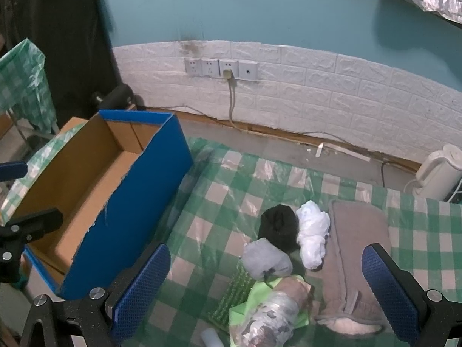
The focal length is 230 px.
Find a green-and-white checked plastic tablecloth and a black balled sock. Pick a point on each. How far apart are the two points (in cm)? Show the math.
Green-and-white checked plastic tablecloth: at (445, 249), depth ≈ 30.5 cm
Black balled sock: at (279, 226), depth ≈ 30.5 cm
Offset in the image plane ≈ 30.3 cm
Depth offset = 30.5 - 30.5 = 0.0 cm
Distance = √(offset in the image plane² + depth offset²) = √(30.3² + 0.0²) = 30.3 cm
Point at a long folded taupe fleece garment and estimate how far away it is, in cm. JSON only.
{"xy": [354, 256], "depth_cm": 29.1}
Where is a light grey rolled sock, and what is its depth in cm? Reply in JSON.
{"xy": [266, 258], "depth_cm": 26.6}
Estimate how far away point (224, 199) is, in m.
0.367
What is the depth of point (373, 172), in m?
0.888
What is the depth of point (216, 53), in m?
0.805
